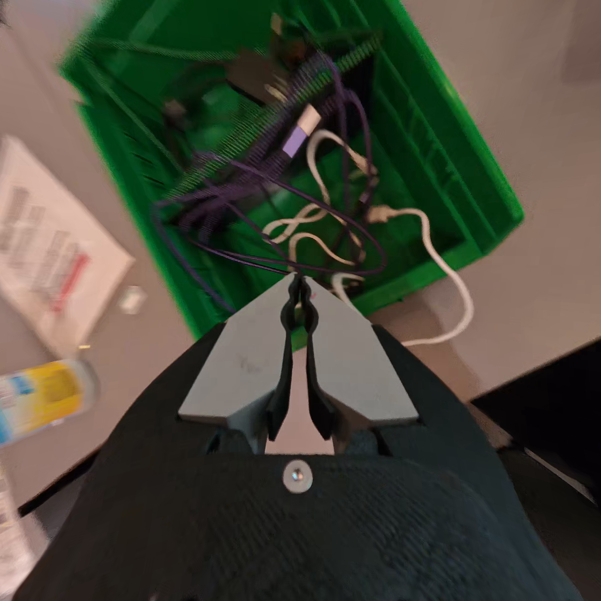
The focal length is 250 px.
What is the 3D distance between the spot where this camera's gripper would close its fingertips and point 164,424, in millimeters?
106

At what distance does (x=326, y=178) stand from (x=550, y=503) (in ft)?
1.335

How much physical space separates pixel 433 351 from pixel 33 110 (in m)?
0.606

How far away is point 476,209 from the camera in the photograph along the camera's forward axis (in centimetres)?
15.0

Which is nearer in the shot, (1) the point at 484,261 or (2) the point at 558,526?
(1) the point at 484,261

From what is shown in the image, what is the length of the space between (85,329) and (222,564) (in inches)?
17.66

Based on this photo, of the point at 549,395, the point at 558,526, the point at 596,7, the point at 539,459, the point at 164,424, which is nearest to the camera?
the point at 164,424

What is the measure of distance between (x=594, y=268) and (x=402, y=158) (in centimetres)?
17.3

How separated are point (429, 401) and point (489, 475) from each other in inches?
0.72

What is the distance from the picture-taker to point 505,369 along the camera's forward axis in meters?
0.221

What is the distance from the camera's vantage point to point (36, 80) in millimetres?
348

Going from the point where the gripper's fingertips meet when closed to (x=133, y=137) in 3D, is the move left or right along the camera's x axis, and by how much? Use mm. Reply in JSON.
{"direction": "left", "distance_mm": 155}

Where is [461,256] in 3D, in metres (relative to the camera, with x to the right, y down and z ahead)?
(0.112, -0.031, 0.176)

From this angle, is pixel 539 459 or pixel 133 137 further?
pixel 539 459

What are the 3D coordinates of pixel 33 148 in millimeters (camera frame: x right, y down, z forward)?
(-386, -220, 364)

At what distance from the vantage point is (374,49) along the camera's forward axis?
153 millimetres

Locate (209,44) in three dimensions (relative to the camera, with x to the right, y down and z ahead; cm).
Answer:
(-8.3, -23.6, 23.2)

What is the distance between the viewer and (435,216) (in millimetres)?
199

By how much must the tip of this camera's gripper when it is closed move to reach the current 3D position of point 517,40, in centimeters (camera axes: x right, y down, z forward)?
(17.2, -19.0, 4.6)

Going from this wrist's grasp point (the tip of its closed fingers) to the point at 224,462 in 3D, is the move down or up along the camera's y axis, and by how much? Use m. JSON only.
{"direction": "down", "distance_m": 0.048}

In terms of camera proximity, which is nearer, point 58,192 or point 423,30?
point 423,30

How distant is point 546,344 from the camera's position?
210mm

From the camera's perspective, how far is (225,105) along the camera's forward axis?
0.891ft

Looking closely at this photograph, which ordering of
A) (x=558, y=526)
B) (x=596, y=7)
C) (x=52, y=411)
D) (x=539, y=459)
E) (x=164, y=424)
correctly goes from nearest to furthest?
(x=164, y=424) < (x=596, y=7) < (x=558, y=526) < (x=52, y=411) < (x=539, y=459)

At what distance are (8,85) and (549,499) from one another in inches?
34.06

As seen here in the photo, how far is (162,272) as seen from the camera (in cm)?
19.4

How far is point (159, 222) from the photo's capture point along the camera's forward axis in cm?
20.5
